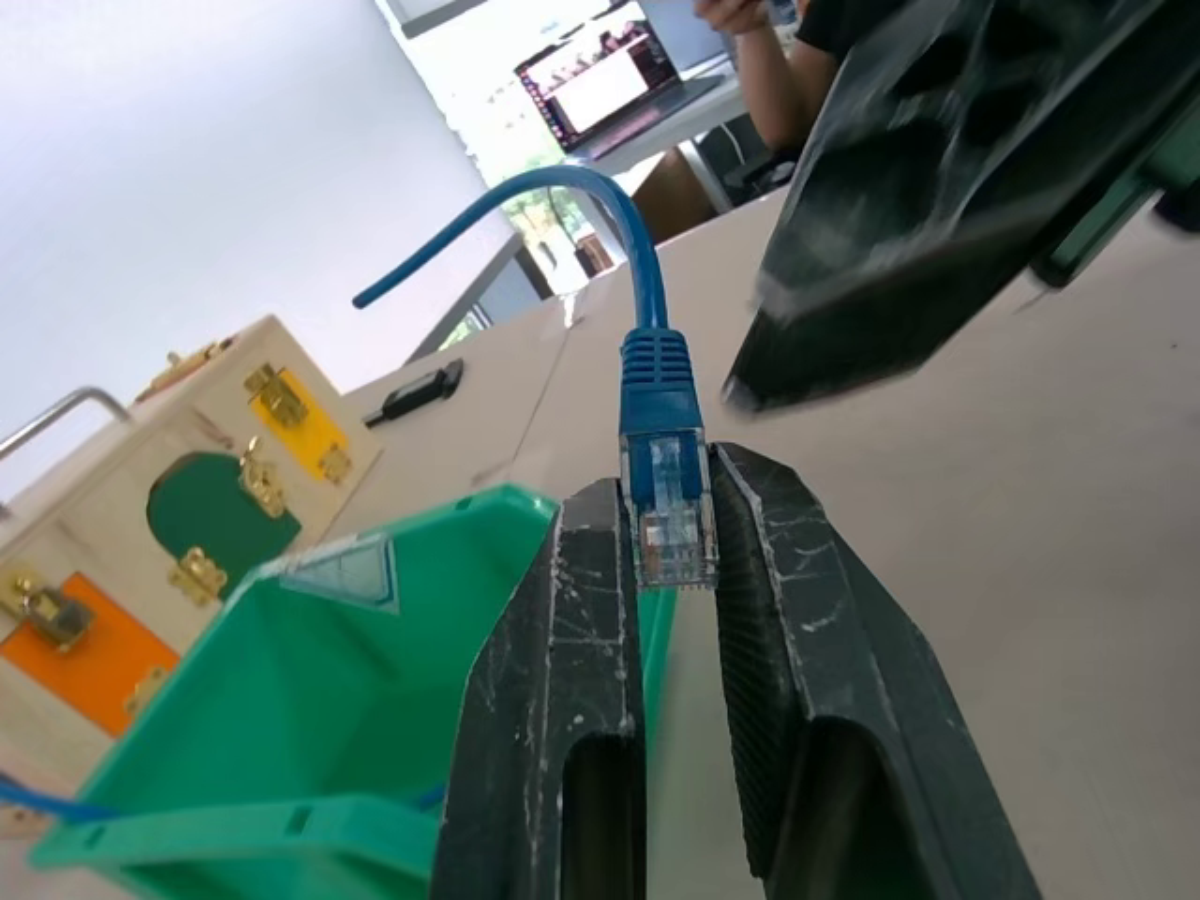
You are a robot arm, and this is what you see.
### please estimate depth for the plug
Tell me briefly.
4 inches.

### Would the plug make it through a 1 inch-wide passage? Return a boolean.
True

